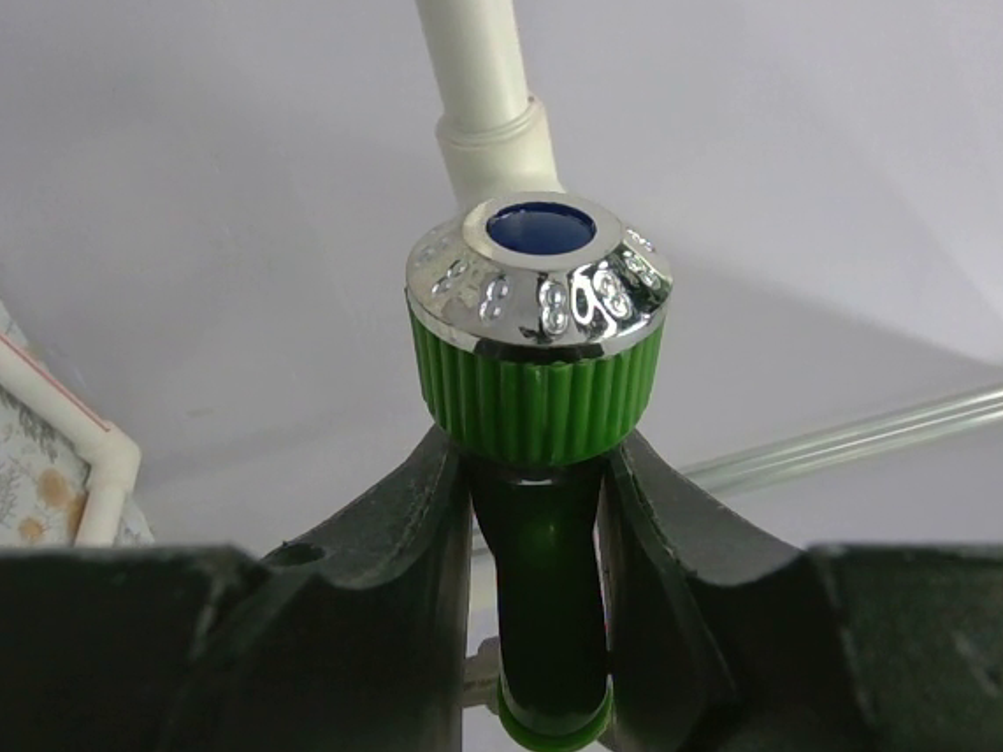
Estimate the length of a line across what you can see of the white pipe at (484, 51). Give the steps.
Real span ≈ 2.6 cm
Endpoints: (432, 63), (518, 44)
Apparent span = √((518 - 432)² + (63 - 44)²) = 88 px
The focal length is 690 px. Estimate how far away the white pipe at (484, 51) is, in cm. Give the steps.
Depth = focal length · real span / apparent span = 690 · 2.6 / 88 = 20.4 cm
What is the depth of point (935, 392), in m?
0.707
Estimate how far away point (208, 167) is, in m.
0.499
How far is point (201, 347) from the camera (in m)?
0.564
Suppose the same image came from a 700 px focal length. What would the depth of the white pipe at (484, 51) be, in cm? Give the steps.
Depth = focal length · real span / apparent span = 700 · 2.6 / 88 = 20.7 cm
